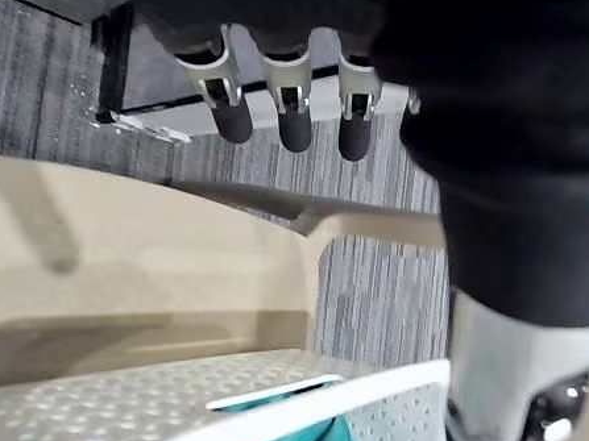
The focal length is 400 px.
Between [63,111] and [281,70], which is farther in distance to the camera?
[63,111]

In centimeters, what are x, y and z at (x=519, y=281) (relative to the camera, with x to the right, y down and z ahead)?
(3.8, 1.0, 6.3)

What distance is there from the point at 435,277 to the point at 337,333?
60.6 cm

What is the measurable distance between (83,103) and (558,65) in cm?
67.1

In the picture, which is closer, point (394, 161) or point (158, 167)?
point (158, 167)

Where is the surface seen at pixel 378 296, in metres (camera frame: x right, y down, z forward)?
(0.257, 0.234, 1.196)

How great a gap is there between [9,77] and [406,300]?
3.804 feet

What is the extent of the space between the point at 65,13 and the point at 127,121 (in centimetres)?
15.3

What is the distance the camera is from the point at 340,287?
41.43 inches

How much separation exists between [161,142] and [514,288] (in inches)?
27.58

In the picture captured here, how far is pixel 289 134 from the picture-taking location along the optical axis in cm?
19.9

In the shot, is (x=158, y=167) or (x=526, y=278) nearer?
(x=526, y=278)

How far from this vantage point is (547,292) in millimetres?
61

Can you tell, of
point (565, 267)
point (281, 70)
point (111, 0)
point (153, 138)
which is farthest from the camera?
point (153, 138)

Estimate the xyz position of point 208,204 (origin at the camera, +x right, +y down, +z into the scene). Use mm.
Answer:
(-54, -10, 261)

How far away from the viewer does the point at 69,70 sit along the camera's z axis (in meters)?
0.59

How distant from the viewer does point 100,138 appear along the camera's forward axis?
629 millimetres

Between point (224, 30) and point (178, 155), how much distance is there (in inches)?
24.40

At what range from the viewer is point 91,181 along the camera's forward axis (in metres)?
0.21

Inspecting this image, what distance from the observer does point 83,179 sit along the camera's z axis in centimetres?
20.8

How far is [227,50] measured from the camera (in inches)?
5.60

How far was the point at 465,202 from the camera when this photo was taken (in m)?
0.06

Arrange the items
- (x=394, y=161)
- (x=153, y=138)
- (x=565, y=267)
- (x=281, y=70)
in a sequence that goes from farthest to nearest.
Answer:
(x=394, y=161), (x=153, y=138), (x=281, y=70), (x=565, y=267)
